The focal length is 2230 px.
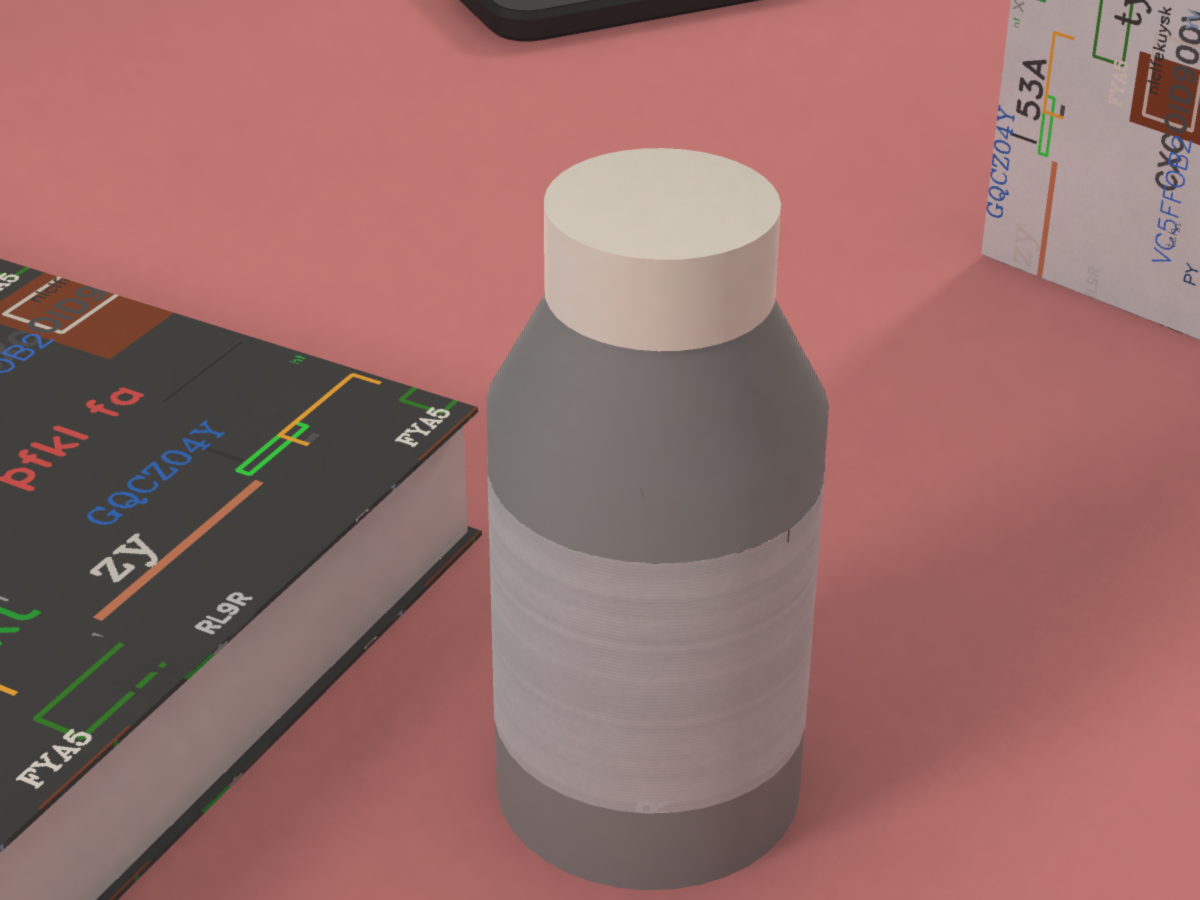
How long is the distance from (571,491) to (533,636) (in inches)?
1.09

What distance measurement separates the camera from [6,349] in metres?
0.388

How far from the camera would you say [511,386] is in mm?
292

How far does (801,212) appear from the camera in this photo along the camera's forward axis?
1.602ft

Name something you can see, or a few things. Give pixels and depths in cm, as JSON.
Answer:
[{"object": "bottle", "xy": [654, 529], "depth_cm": 28.3}]

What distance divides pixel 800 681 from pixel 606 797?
0.104 ft

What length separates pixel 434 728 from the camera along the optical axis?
0.347m

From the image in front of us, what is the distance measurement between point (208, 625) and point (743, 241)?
10.4 cm

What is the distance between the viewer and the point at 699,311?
0.275 metres

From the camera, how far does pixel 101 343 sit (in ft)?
1.280

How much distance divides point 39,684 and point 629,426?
0.097 metres

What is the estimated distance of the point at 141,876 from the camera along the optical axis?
1.051 ft

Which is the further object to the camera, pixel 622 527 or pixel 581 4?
pixel 581 4

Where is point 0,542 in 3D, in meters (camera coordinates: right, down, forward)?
(-0.092, 0.014, 0.342)

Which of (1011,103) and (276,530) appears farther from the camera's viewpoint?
(1011,103)

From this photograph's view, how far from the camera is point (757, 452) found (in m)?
0.283

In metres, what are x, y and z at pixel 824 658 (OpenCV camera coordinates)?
(0.036, 0.034, 0.362)

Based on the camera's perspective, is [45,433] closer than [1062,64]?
Yes
